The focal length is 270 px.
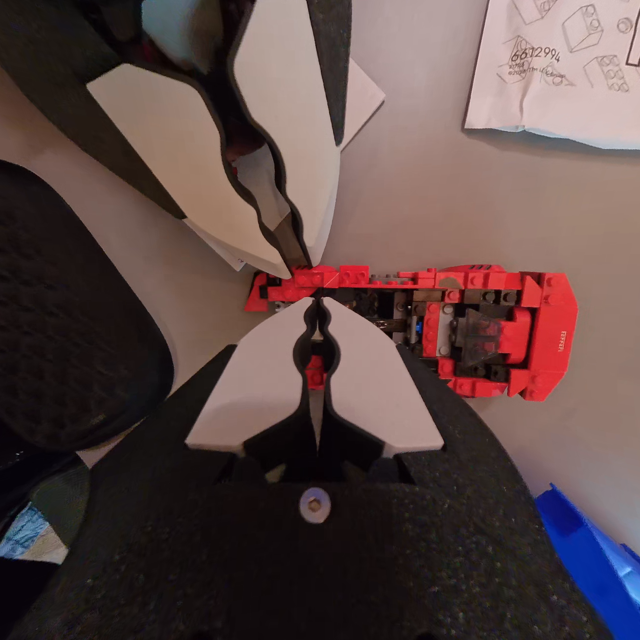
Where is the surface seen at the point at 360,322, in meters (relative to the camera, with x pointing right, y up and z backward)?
(0.016, -0.001, -0.107)

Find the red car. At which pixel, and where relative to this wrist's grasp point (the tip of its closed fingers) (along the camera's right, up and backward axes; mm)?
(485,332), offset (84, -16, 9)

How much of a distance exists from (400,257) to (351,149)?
0.067 m

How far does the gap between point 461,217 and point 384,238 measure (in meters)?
0.045

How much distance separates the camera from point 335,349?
94 millimetres

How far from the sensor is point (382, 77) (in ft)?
0.469

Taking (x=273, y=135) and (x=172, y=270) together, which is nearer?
(x=273, y=135)

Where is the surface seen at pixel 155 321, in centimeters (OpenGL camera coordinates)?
(-11.1, -0.1, -18.0)

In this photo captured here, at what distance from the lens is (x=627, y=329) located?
0.161 meters

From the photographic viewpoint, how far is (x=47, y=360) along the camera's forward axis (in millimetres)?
169

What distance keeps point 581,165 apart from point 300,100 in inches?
6.27

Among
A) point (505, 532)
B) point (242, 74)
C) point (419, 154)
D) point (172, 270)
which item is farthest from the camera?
point (172, 270)

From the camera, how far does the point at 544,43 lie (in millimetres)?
129

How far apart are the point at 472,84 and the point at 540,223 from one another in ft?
0.274

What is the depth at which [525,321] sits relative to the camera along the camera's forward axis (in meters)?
0.134

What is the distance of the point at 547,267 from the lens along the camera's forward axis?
157 mm

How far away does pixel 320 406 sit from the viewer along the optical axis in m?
0.185

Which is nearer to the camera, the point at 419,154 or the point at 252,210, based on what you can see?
the point at 252,210
